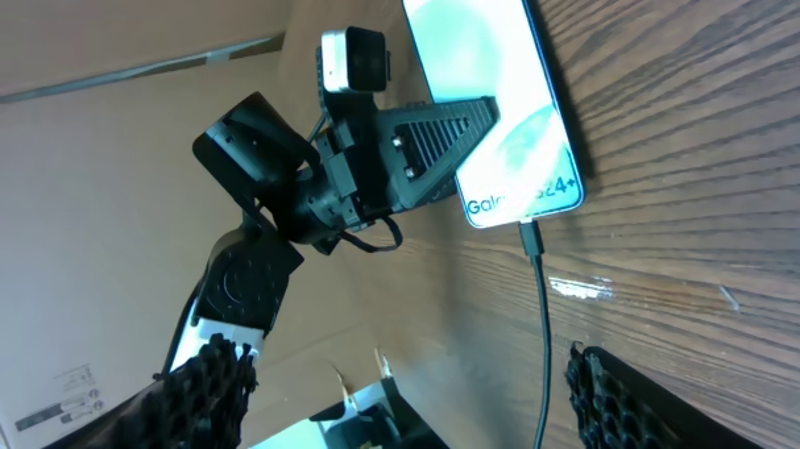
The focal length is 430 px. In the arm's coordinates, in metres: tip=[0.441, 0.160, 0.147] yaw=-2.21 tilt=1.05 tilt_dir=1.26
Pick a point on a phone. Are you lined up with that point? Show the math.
Phone: pixel (467, 9)
Going straight down, the gripper lands at: (783, 164)
Error right in the image ≈ -0.179 m
Error up in the image ≈ 0.013 m
Image right, in the arm's axes = (cos(yaw), sin(yaw)) = (cos(-2.21), sin(-2.21)) = (-0.597, -0.803)
Image up, in the arm's axes = (-sin(yaw), cos(yaw)) = (0.803, -0.597)
Move = error right × image right + error up × image up = -0.179 × (-0.597, -0.803) + 0.013 × (0.803, -0.597) = (0.117, 0.136) m
Goal = tip + move = (0.441, 0.160) + (0.117, 0.136) = (0.558, 0.296) m
Length of the move = √(0.117² + 0.136²) = 0.179 m
Lined up (within 0.02 m)? 0.179 ≥ 0.02, so no
